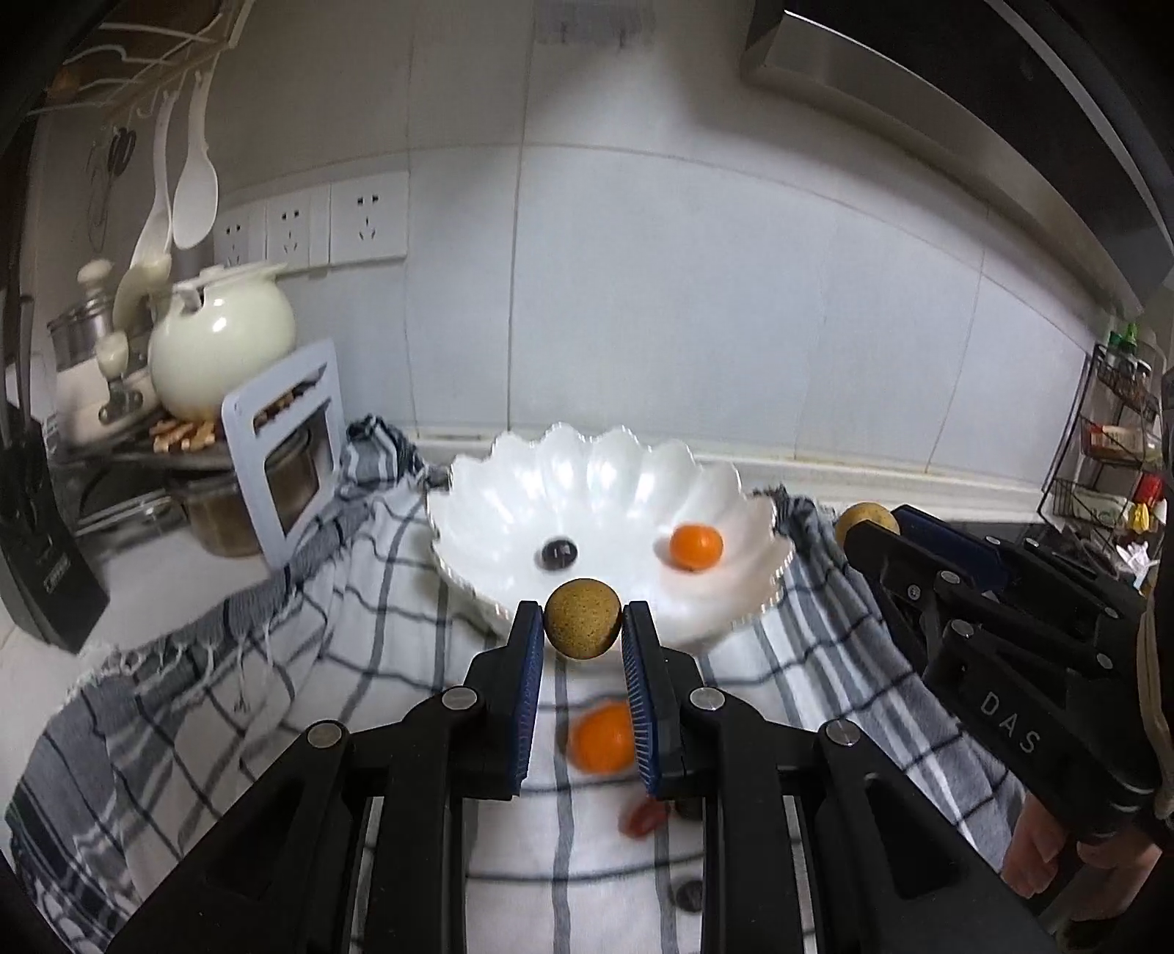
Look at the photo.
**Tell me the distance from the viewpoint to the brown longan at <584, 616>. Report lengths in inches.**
4.6 inches from the camera.

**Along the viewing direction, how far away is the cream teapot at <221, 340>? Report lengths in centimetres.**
About 26.2 centimetres.

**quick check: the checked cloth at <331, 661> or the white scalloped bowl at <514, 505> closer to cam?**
The checked cloth, it seems.

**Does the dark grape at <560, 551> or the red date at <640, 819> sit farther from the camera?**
I'd go with the dark grape.

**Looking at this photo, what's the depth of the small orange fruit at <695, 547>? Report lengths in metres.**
0.360 metres.

